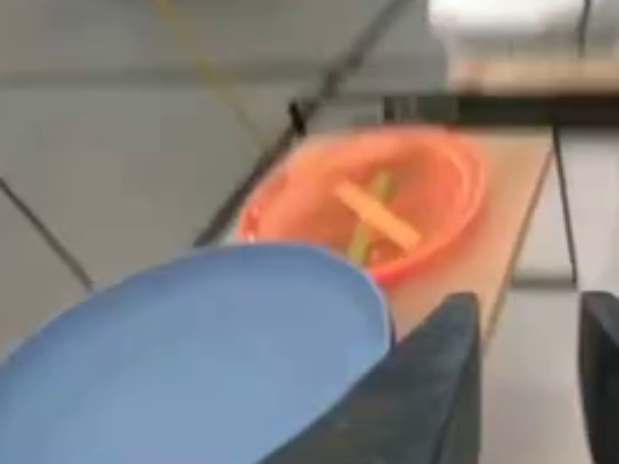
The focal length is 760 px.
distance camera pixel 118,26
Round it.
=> 13 feet
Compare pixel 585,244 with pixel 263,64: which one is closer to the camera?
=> pixel 585,244
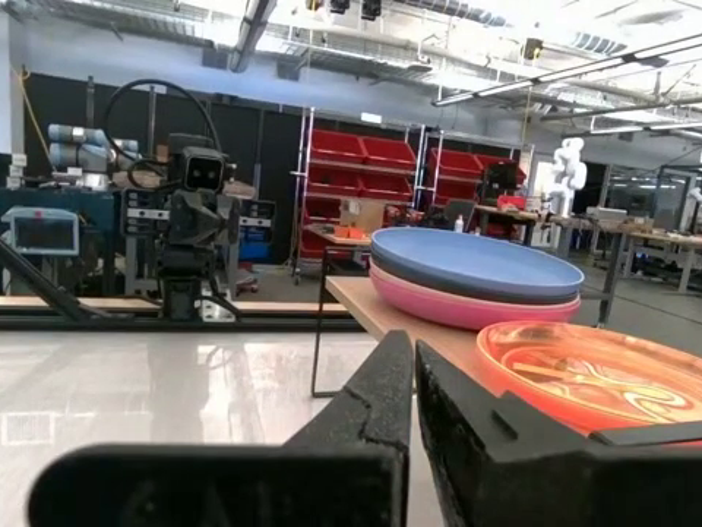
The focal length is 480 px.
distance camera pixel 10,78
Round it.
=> 14 feet
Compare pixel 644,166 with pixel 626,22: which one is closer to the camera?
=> pixel 626,22
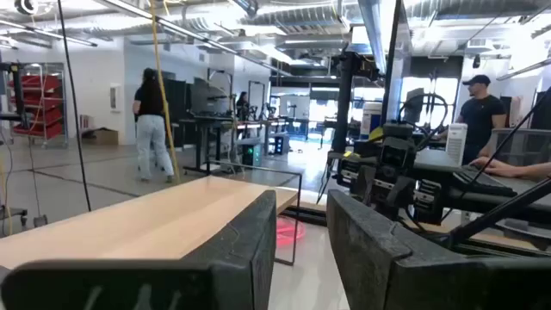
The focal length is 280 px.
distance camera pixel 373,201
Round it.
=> 2 feet
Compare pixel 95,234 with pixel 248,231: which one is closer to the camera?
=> pixel 248,231
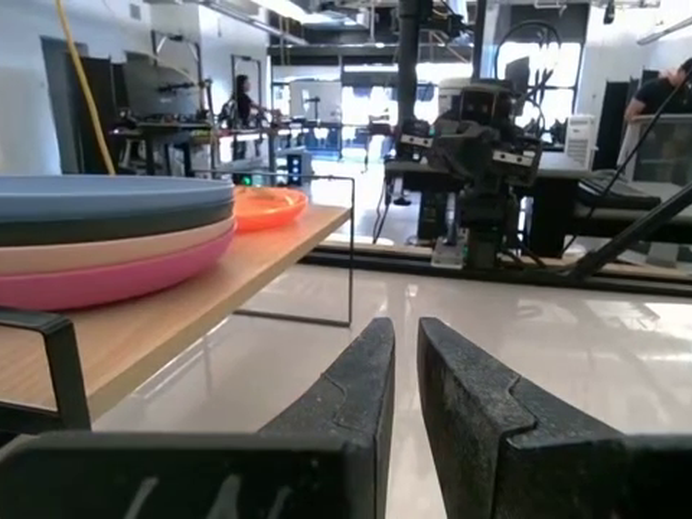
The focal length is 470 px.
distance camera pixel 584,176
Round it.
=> 3 feet
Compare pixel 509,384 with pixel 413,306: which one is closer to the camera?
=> pixel 509,384
